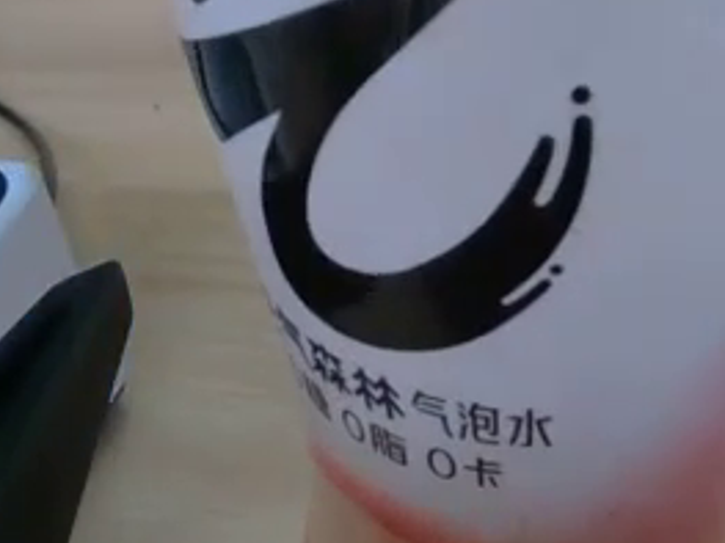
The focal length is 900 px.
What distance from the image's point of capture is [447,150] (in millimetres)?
61

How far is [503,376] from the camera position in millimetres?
71

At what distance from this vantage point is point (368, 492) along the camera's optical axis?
0.089 meters

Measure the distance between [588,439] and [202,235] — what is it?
0.224 metres

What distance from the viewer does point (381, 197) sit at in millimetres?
65

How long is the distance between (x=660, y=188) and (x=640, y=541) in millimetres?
43

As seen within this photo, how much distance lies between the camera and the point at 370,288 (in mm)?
69

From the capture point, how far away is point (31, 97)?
1.228 ft

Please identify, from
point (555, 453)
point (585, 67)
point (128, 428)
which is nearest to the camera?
point (585, 67)

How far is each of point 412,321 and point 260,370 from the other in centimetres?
17.1

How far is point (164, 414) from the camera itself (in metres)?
0.226

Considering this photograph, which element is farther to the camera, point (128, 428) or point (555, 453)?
point (128, 428)

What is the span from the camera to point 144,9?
1.438ft

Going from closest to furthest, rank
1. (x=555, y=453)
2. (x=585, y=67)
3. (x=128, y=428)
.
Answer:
1. (x=585, y=67)
2. (x=555, y=453)
3. (x=128, y=428)

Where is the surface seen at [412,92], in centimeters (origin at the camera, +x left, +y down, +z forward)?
(-0.3, -1.2, 5.9)

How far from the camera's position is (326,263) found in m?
0.070

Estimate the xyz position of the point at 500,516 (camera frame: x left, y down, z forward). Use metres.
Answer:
(-0.013, 0.023, 0.083)

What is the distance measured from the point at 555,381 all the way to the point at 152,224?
23.9 cm

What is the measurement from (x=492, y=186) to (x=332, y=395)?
0.029 m

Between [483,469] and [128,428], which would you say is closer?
[483,469]

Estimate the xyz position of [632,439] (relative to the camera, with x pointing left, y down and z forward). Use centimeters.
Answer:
(-2.3, 1.5, 7.7)
